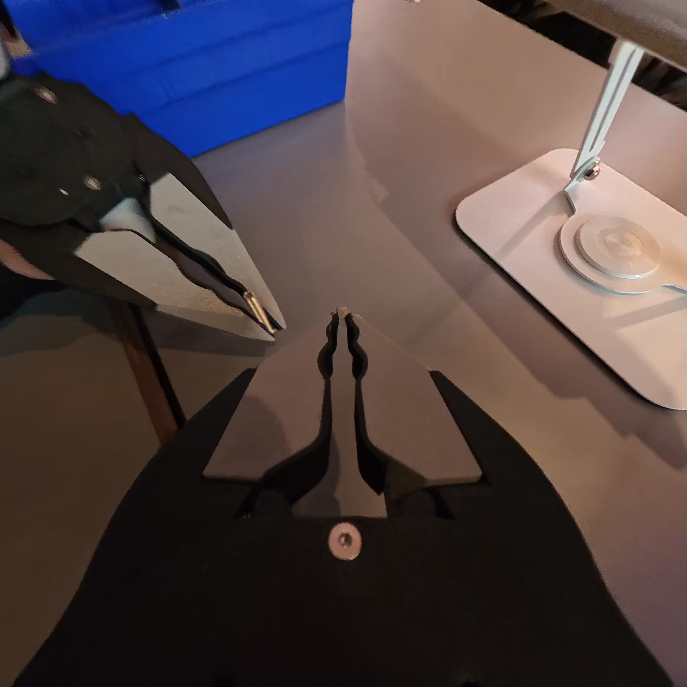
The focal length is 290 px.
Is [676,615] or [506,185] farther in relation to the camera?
[506,185]

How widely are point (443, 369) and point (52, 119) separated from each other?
0.25 metres

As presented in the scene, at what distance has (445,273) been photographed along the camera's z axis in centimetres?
24.1

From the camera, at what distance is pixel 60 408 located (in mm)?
205

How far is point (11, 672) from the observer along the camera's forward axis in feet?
0.49

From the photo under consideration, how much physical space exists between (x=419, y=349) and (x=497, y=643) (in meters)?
0.18

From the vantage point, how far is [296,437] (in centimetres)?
7.3

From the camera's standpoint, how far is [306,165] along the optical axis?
0.29 meters

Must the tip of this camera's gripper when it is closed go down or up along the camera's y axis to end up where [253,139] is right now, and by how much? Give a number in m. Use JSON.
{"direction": "up", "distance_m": 0.207}

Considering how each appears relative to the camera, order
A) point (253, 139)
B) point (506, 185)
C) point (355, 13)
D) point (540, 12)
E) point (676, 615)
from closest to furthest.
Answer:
point (676, 615)
point (506, 185)
point (253, 139)
point (355, 13)
point (540, 12)

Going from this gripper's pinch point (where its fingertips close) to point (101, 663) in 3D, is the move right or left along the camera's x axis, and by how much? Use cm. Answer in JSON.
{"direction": "left", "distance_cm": 3.1}

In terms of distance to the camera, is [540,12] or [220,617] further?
[540,12]

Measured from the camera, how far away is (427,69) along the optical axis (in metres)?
0.36

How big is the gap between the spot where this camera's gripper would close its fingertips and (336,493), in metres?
0.11

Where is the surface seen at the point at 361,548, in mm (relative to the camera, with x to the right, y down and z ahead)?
(3, 35, 49)

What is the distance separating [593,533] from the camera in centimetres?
16.8

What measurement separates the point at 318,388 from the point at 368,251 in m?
0.19

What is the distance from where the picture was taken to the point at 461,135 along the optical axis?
12.10 inches

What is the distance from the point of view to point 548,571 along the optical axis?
5.0cm

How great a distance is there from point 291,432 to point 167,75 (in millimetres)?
321

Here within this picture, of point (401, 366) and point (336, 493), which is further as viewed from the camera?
point (336, 493)

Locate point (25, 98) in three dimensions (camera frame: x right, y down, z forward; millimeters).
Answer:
(-144, -111, 130)

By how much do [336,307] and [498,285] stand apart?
134mm

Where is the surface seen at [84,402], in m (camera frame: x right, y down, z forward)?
(-0.185, 0.042, 0.206)

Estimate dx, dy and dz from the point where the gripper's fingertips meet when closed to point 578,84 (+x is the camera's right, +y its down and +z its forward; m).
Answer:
(0.274, -0.288, 0.184)

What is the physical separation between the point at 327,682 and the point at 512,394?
0.20 m

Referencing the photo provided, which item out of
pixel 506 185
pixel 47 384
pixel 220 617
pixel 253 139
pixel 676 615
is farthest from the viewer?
pixel 253 139
